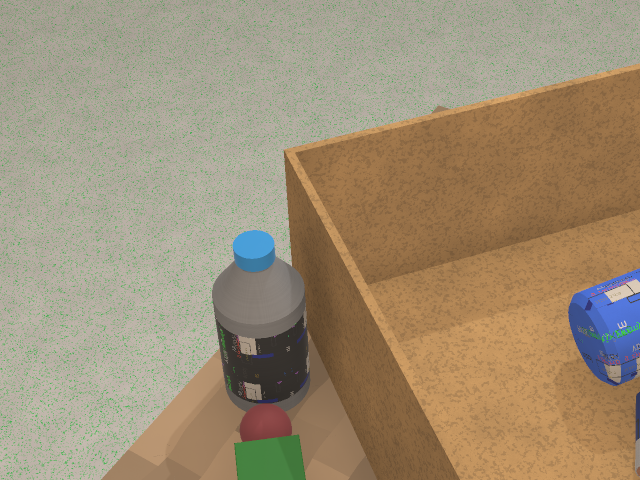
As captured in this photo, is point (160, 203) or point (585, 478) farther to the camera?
point (160, 203)

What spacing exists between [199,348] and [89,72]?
943mm

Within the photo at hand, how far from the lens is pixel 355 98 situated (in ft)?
7.761

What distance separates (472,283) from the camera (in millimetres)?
918

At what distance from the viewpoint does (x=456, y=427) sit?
805 mm

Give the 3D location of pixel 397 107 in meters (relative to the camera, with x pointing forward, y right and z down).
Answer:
(2.335, 0.175, -0.299)

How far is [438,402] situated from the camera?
32.41 inches

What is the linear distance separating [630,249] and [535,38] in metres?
1.676

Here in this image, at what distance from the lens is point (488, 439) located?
2.610 feet

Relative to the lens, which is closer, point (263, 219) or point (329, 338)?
point (329, 338)

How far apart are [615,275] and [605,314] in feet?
0.513

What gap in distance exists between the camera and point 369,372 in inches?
28.10

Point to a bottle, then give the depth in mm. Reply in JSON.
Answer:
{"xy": [262, 326], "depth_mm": 752}

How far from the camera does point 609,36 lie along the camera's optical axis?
2.520 metres

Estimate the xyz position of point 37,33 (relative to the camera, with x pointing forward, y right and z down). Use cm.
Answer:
(261.6, -71.4, -52.2)

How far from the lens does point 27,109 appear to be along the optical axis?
7.795 feet

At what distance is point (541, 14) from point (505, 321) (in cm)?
187.6
